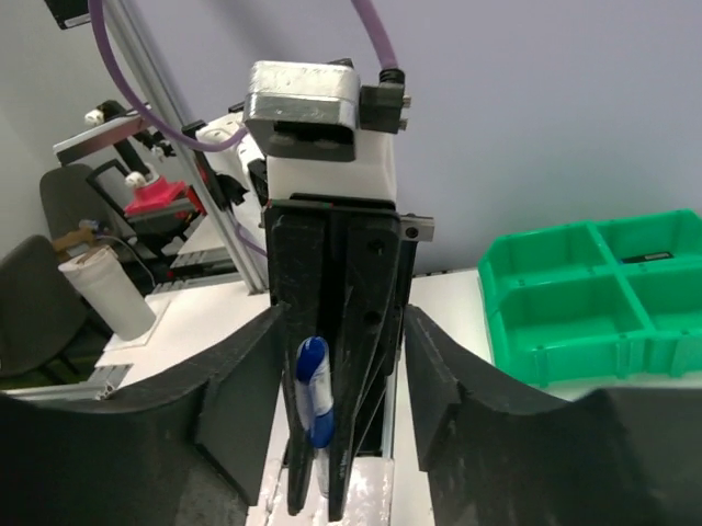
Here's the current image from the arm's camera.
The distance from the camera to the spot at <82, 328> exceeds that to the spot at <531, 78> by 3.7 ft.
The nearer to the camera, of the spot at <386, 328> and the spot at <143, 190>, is the spot at <386, 328>.
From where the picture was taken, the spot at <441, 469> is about 0.3 ft away.
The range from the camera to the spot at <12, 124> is 7.1 ft.
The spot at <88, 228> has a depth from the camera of 7.6 ft.
